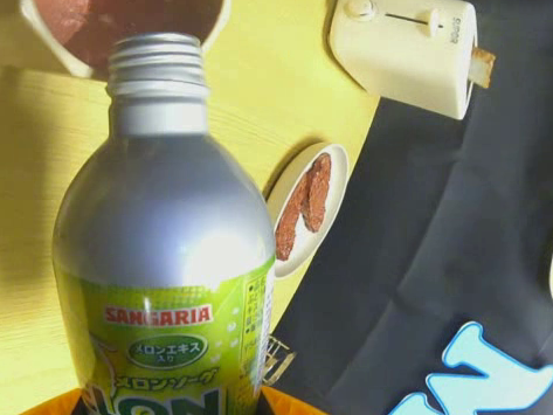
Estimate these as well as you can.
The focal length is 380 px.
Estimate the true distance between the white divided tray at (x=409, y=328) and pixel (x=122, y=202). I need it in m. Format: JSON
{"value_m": null}
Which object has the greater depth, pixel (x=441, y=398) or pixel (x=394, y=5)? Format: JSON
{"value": "pixel (x=441, y=398)"}
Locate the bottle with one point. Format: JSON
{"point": [164, 276]}
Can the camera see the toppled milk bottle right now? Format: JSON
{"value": false}
